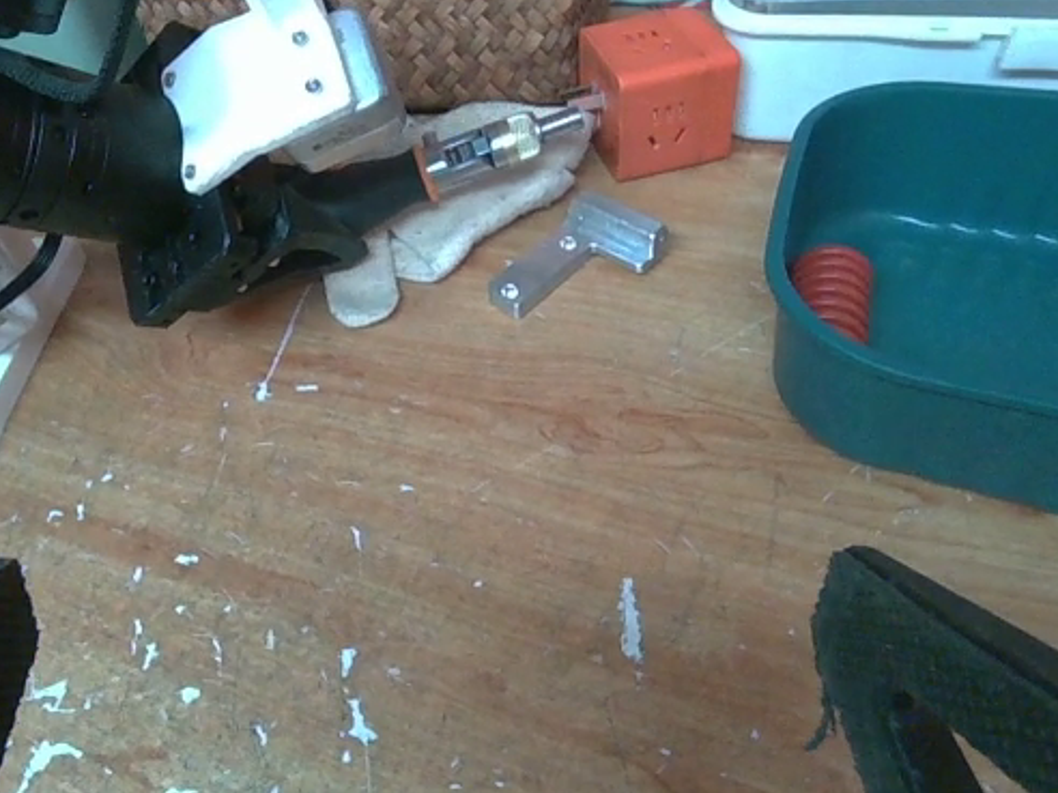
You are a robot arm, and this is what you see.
What's the distance to the large spring near x=835, y=291 from the camera position, in cm?
=> Depth: 30.9 cm.
What's the distance to the orange cube near x=659, y=93 from the camera position, in cm?
=> Depth: 38.5 cm.
What's the distance to the teal tray near x=1024, y=415 from the camera position, in cm?
=> Depth: 23.2 cm.
Could you tell me whether the orange cube near x=659, y=93 would fit into a gap 3.9 cm wide?
=> No.
